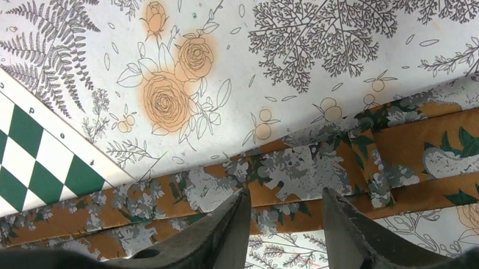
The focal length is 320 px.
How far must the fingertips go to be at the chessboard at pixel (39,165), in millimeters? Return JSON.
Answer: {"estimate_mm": 269}
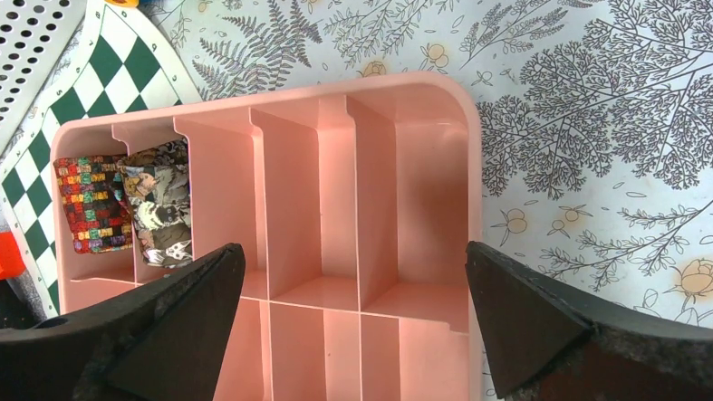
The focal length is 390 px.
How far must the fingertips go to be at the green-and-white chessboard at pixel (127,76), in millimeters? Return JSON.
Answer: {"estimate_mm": 342}
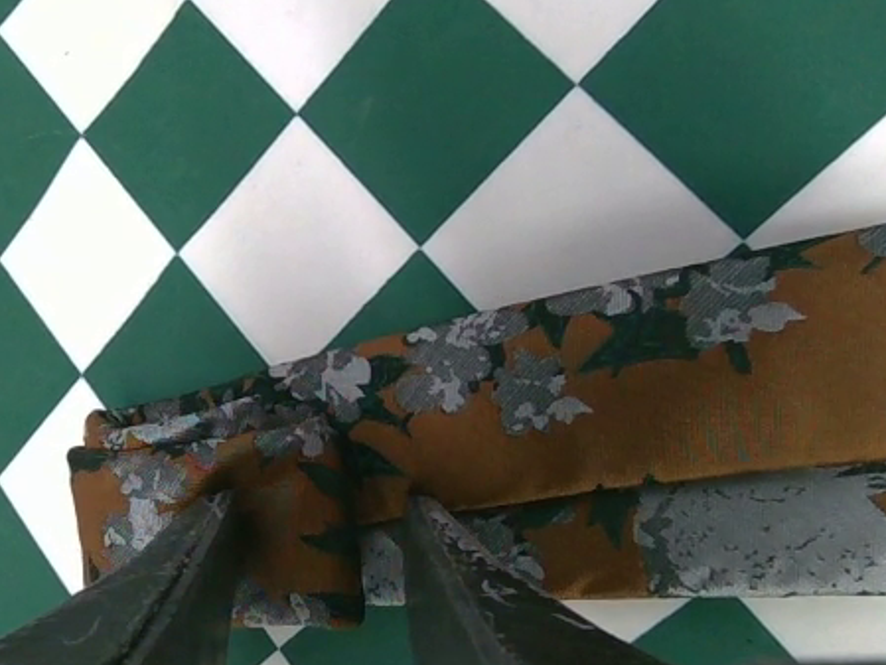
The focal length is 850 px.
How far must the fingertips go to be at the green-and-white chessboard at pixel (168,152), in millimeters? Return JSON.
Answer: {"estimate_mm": 83}
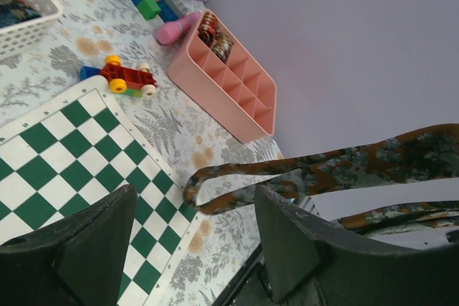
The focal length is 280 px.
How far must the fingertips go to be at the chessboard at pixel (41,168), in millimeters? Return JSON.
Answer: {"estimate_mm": 309}
